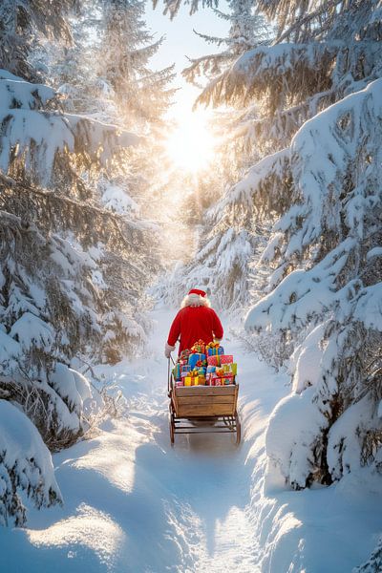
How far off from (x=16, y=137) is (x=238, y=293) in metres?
15.5

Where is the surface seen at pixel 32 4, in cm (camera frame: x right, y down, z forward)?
(-234, -417, 584)

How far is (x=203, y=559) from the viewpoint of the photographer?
152 inches

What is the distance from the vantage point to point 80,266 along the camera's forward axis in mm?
5617

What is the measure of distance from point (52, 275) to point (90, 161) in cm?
152

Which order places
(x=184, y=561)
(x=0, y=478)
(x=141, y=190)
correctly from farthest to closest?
(x=141, y=190) > (x=184, y=561) > (x=0, y=478)

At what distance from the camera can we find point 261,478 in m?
4.99

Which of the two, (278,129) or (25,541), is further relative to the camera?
(278,129)

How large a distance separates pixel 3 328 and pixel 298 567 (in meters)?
3.54

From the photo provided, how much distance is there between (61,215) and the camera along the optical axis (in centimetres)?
527

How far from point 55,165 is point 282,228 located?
2917 mm

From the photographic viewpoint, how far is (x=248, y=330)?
13.6 ft

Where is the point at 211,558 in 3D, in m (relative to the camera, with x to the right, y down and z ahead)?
(0.20, 2.68, 3.89)

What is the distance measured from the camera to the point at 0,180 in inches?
182

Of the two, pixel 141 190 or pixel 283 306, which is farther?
pixel 141 190

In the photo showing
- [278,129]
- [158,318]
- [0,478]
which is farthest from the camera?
[158,318]

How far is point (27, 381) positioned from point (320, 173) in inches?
160

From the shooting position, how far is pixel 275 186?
5.28 metres

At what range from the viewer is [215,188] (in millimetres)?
20109

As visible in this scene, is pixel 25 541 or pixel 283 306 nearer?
pixel 25 541

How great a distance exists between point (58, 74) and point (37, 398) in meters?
16.1

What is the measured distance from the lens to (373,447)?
4.07 m

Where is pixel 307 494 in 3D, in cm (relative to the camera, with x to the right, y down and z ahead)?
(119, 212, 403)
